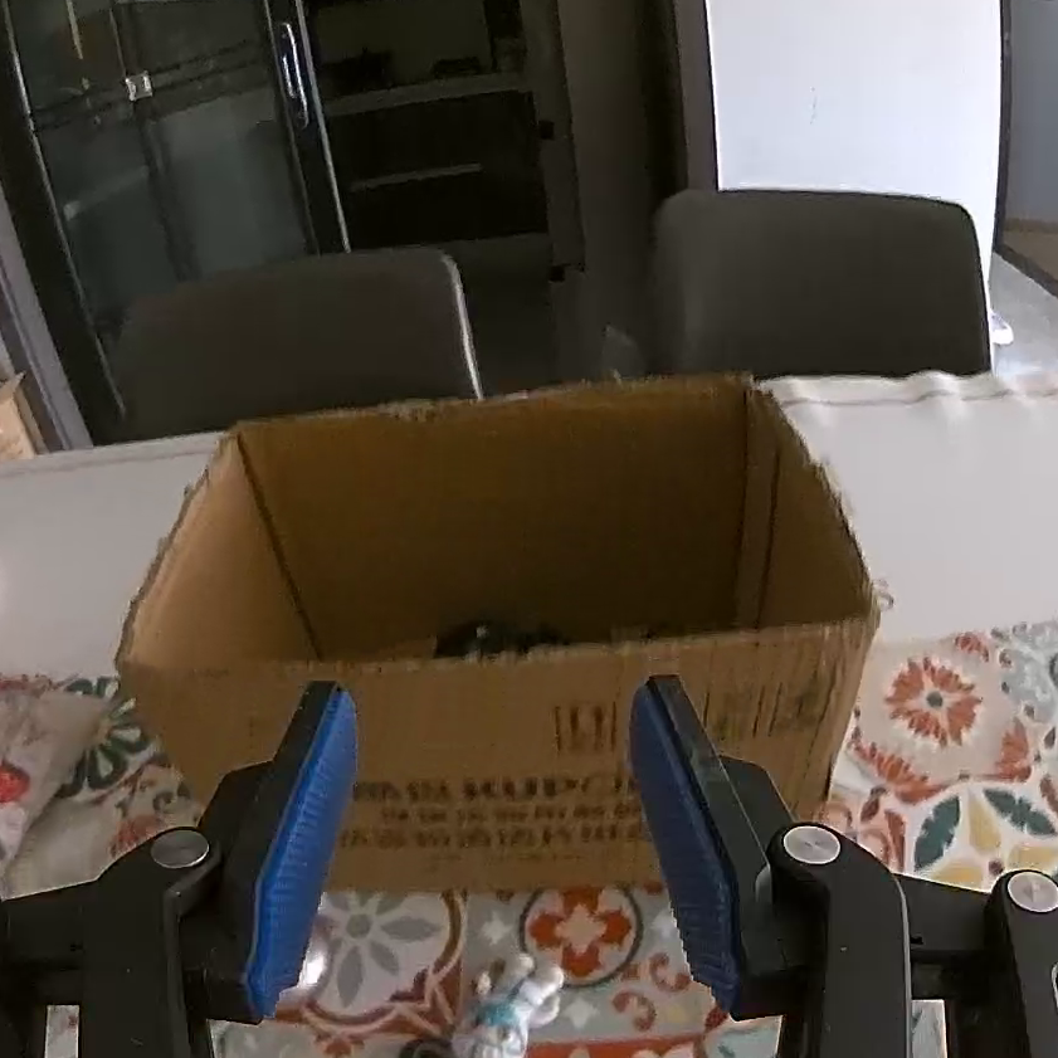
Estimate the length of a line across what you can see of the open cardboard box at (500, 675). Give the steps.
True span ≈ 20.5 cm
Opposite edges: (484, 400), (513, 892)
Apparent span = √((513 − 484)² + (892 − 400)²) = 493 px
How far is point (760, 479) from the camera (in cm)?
31.7
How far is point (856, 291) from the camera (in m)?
0.727
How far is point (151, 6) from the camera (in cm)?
122.1
